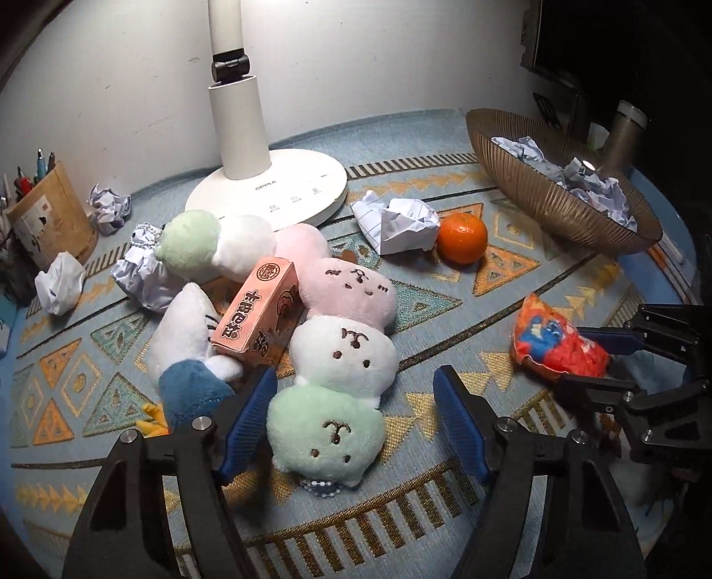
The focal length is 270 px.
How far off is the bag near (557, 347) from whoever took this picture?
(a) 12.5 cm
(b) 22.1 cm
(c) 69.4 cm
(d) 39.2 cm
a
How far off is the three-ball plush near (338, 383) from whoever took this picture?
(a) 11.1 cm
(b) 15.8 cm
a
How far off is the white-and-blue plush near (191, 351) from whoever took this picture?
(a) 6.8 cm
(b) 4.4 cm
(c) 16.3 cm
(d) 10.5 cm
d
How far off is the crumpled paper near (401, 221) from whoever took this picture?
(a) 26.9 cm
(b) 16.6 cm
b
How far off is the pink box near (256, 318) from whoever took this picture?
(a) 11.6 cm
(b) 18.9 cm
a
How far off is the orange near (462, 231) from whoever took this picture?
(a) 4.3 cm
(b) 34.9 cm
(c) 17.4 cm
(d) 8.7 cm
c
